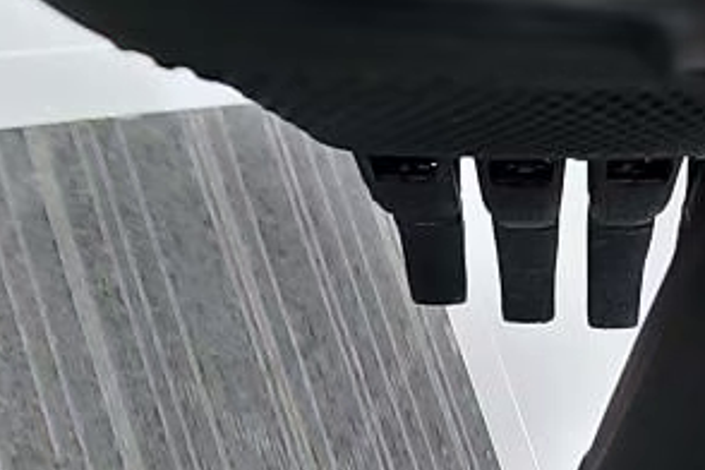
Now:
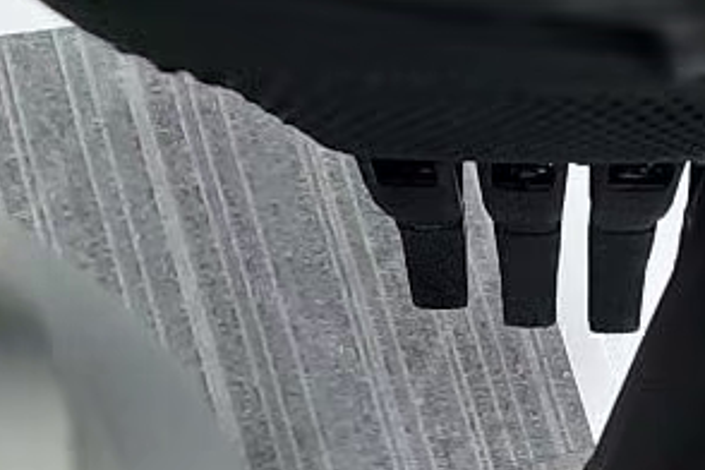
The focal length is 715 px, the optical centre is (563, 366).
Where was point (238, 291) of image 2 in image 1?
[160, 389]
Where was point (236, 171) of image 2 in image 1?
[157, 270]
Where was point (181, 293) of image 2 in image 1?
[100, 394]
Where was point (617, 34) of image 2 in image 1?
on the gripper
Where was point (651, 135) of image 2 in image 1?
on the gripper
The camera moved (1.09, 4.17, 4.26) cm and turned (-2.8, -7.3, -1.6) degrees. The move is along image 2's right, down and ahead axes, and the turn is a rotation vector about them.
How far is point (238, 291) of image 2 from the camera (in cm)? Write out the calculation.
In image 1: (160, 389)
Lens distortion: small
Without the rotation = (160, 389) rotated by (2.8, 7.3, 1.6) degrees = (273, 344)
Disparity in y = 344 - 291 = 53 px
Pixels from centre = 344 - 366 = -22 px
Depth = (focal length * move down - pixels from centre * move ahead) / disparity = (715 * 4.17 - (-22) * 4.26) / 53 = (2981.55 - (-93.72)) / 53 = 3075.27 / 53 = 58.0 cm
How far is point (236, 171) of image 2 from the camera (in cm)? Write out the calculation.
In image 1: (157, 270)
Lens distortion: small
Without the rotation = (157, 270) rotated by (2.8, 7.3, 1.6) degrees = (270, 232)
Disparity in y = 232 - 171 = 61 px
Pixels from centre = 232 - 366 = -134 px
Depth = (focal length * move down - pixels from centre * move ahead) / disparity = (715 * 4.17 - (-134) * 4.26) / 61 = (2981.55 - (-570.84)) / 61 = 3552.39 / 61 = 58.2 cm
